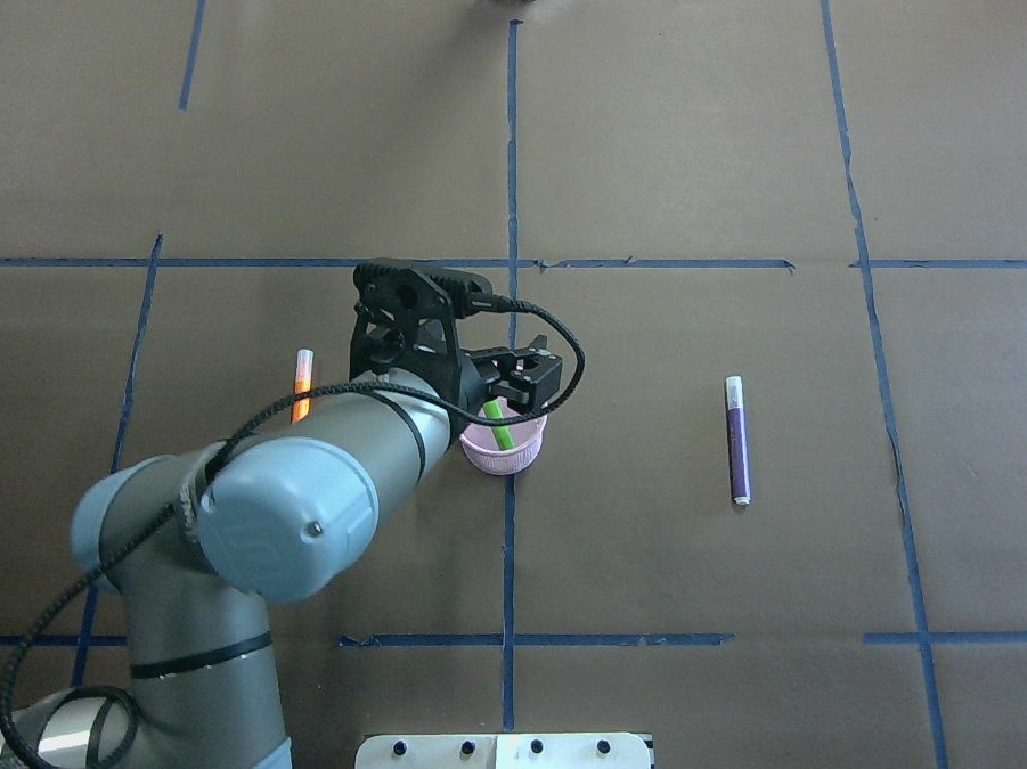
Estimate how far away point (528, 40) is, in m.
1.01
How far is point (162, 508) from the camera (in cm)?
42.4
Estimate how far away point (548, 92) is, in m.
0.98
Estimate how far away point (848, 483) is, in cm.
81.6
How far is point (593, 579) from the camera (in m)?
0.78
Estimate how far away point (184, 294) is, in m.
0.88
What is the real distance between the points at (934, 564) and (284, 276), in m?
0.74
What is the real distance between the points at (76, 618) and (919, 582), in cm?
81.3
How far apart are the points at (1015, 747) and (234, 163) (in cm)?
100.9
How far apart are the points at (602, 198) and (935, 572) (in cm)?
52.6
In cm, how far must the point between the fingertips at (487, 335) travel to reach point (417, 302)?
18.5
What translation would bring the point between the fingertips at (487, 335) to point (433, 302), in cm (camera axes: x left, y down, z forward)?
2.2, -1.5, -18.6
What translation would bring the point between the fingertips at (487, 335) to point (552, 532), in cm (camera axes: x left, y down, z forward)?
-5.8, 19.2, 12.1
